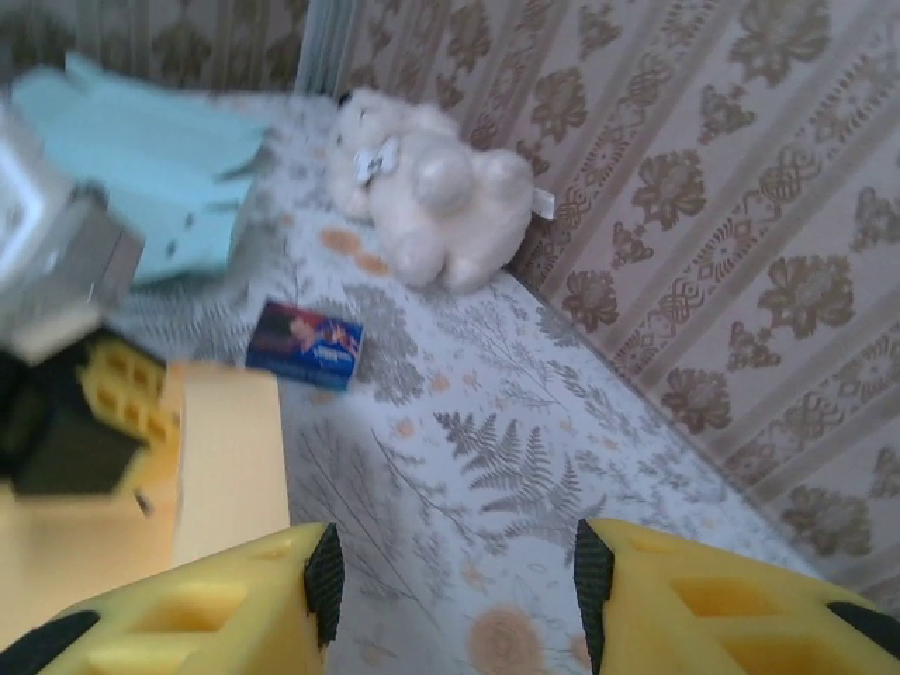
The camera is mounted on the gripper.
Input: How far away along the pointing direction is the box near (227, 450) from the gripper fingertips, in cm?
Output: That'd be 9.8 cm.
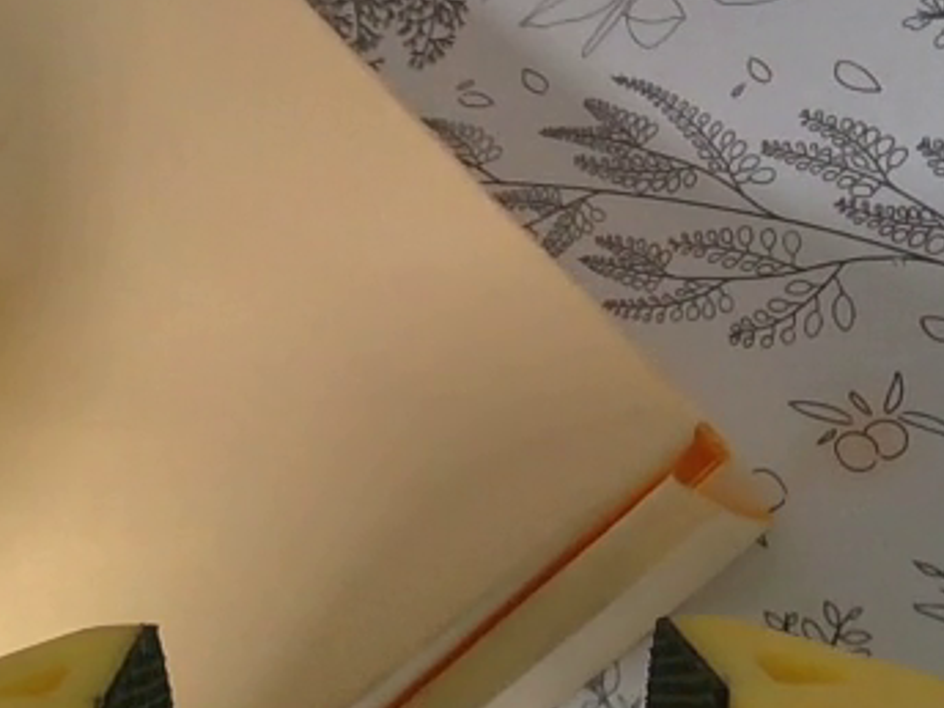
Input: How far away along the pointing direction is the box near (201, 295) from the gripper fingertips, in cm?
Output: That'd be 4.5 cm.
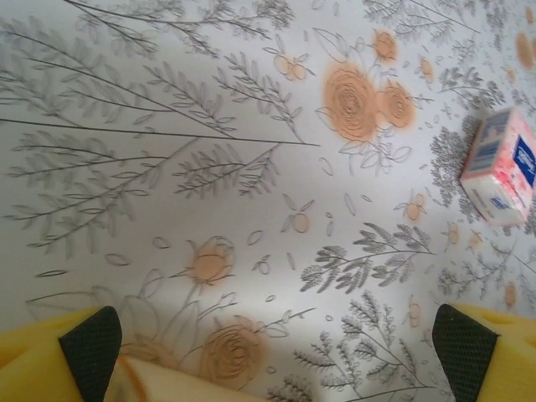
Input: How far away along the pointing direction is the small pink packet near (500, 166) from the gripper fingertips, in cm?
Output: That'd be 13.9 cm.
